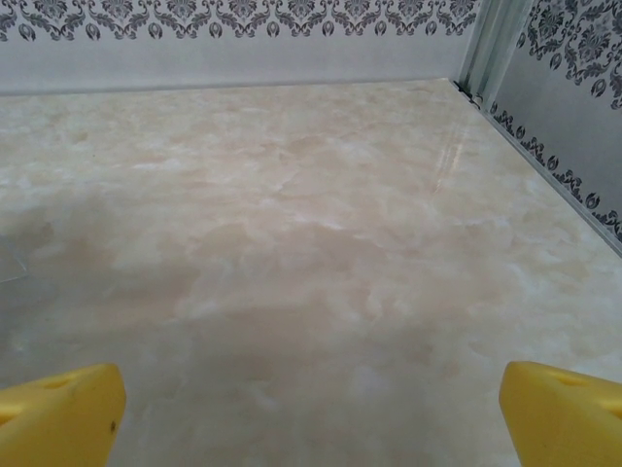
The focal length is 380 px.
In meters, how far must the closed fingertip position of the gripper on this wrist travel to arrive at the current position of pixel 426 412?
0.10

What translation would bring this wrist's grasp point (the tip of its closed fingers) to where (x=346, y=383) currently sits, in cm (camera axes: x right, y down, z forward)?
(1.6, 3.4, 8.7)

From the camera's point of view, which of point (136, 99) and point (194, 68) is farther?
point (194, 68)

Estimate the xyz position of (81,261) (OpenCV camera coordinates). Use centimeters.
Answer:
(-13.6, 1.4, 22.5)

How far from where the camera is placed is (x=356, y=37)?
42.2 cm

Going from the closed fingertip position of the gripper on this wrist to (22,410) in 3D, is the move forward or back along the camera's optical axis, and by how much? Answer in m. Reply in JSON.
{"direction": "back", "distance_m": 0.024}

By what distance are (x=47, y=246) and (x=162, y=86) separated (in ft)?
0.81

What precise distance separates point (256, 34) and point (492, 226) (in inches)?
12.19

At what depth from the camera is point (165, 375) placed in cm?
18.0

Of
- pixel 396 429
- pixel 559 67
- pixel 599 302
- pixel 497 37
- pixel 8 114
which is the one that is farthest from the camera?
pixel 497 37

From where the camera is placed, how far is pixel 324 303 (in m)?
0.21

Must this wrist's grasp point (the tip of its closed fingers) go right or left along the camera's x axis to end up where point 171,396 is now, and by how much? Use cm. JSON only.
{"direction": "left", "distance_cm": 6.4}

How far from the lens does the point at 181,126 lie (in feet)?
1.10

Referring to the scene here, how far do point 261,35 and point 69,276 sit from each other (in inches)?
12.36

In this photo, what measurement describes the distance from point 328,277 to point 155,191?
0.14 meters

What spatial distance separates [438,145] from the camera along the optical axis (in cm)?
33.4

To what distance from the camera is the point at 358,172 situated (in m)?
0.30

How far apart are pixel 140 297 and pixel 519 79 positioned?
0.44 metres

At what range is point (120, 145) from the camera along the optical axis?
12.26 inches

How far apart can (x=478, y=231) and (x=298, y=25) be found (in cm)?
29.4

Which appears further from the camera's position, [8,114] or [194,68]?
[194,68]

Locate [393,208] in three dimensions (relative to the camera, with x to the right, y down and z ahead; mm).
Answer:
(58, -21, 271)

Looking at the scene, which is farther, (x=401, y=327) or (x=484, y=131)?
(x=484, y=131)

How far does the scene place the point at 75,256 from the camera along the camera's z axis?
228mm

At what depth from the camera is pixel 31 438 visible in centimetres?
6.5

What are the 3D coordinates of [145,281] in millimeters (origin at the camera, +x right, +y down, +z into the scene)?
(-94, 25, 217)

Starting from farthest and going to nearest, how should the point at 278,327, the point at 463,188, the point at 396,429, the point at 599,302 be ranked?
the point at 463,188, the point at 599,302, the point at 278,327, the point at 396,429
